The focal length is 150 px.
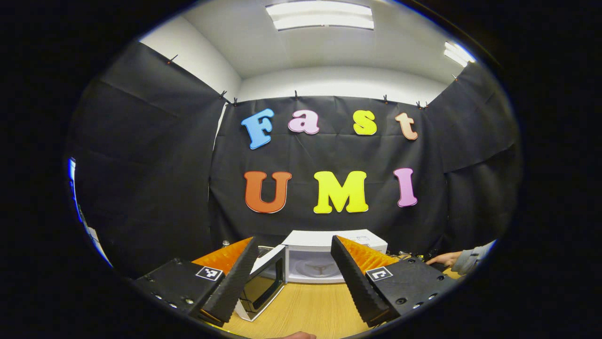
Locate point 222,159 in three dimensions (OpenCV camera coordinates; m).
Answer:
(-0.565, -0.105, 1.005)

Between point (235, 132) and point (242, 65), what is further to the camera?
point (242, 65)

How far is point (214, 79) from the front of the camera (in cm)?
129.0

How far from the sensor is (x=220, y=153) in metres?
1.02

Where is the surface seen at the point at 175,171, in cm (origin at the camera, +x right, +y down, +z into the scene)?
(-74.5, -0.2, 68.6)

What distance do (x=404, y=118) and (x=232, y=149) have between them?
56.84 inches

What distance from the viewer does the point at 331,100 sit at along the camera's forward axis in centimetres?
109.5

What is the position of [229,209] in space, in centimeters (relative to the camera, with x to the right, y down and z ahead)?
(-45.9, 28.5, 89.6)

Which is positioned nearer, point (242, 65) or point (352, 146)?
point (352, 146)

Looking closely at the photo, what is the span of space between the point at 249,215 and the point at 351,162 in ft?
2.54

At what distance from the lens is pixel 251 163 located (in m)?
1.00

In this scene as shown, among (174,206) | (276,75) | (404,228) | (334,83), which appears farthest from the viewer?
(276,75)

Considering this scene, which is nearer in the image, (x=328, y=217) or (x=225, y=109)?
(x=328, y=217)

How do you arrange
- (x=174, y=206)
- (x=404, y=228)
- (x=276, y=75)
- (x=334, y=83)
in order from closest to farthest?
(x=174, y=206) → (x=404, y=228) → (x=334, y=83) → (x=276, y=75)

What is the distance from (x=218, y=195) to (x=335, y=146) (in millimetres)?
896

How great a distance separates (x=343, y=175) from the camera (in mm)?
934

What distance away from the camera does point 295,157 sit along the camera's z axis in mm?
997

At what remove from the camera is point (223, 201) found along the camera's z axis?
910mm

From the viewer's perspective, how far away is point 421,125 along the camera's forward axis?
0.94m

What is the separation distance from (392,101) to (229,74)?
2.08 meters

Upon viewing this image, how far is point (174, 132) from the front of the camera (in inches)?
26.21

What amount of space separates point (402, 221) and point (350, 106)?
3.471ft

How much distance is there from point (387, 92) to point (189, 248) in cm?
228.2
